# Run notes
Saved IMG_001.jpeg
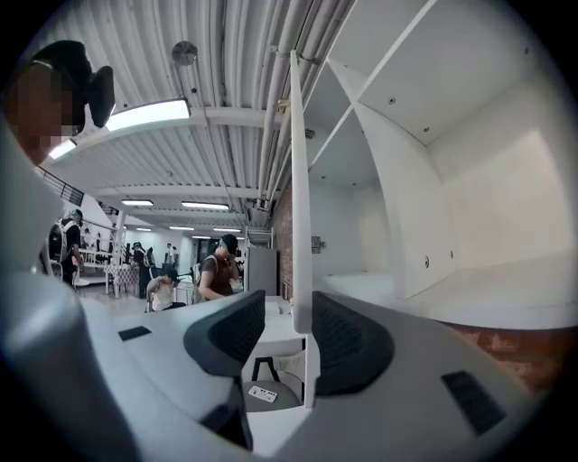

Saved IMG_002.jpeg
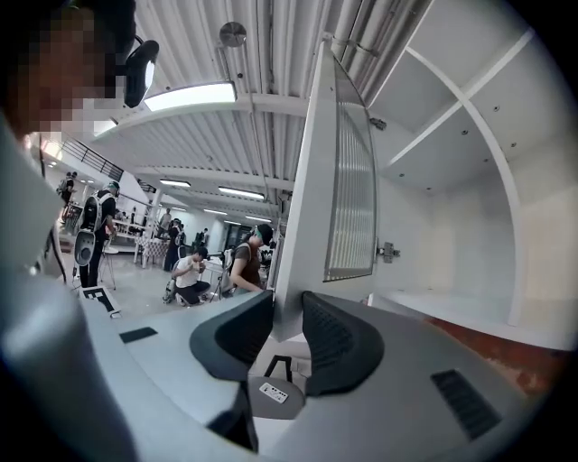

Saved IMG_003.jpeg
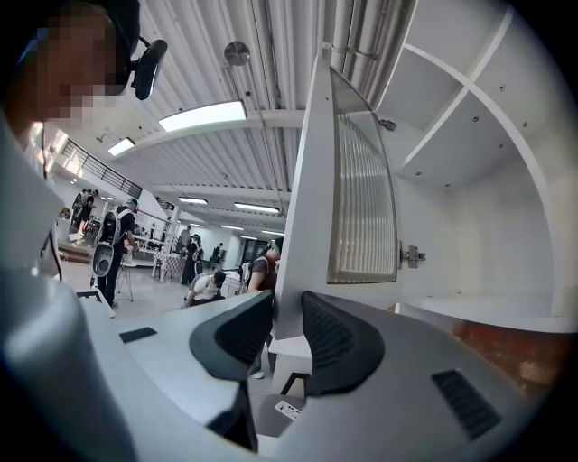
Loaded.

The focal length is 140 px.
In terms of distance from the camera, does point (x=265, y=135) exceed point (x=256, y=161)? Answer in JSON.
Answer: {"result": false}
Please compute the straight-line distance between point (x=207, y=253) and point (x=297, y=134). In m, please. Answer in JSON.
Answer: {"result_m": 4.57}
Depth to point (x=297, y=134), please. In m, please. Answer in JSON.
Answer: {"result_m": 1.69}
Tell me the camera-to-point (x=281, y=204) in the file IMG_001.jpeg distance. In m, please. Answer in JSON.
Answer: {"result_m": 2.74}
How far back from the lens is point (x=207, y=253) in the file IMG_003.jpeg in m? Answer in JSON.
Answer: {"result_m": 4.37}
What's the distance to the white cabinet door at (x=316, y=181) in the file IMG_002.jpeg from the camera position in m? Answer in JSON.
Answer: {"result_m": 0.11}
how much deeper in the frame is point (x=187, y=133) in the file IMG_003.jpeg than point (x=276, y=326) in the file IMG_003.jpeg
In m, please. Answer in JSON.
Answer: {"result_m": 1.34}
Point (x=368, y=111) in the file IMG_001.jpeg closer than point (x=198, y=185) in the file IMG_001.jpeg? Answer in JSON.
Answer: {"result": true}
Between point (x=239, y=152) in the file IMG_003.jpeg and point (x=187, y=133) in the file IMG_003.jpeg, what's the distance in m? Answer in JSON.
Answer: {"result_m": 0.92}
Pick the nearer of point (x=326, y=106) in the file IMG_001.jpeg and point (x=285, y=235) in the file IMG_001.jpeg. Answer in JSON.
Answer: {"result": "point (x=326, y=106) in the file IMG_001.jpeg"}
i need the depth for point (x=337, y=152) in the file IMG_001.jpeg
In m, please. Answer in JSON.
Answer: {"result_m": 0.31}
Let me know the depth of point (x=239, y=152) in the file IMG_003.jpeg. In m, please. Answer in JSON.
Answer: {"result_m": 2.16}
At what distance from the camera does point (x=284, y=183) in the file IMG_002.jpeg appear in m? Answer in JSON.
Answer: {"result_m": 3.23}
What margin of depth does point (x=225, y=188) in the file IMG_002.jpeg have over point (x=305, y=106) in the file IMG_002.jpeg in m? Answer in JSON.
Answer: {"result_m": 2.24}
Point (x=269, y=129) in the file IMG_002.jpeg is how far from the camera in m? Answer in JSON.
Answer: {"result_m": 1.74}
